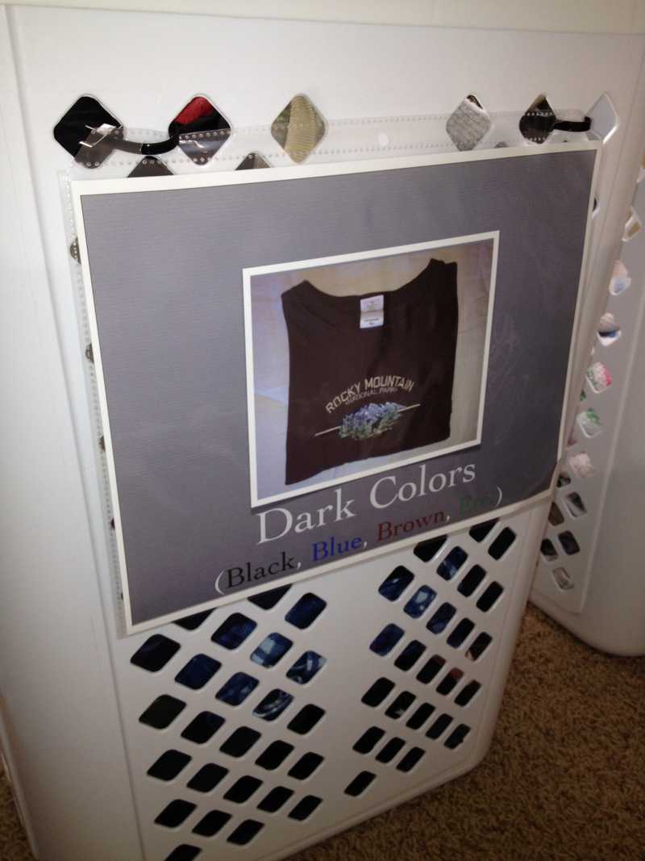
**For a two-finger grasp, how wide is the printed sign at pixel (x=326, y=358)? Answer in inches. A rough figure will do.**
10 inches

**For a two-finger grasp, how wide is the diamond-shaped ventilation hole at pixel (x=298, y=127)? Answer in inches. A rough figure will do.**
1 inch

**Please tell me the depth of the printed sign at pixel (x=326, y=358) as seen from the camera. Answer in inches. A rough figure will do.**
22 inches

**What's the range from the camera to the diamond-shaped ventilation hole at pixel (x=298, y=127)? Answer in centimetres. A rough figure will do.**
53 centimetres

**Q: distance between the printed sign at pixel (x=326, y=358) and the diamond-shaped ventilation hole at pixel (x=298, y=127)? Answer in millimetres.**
110 millimetres

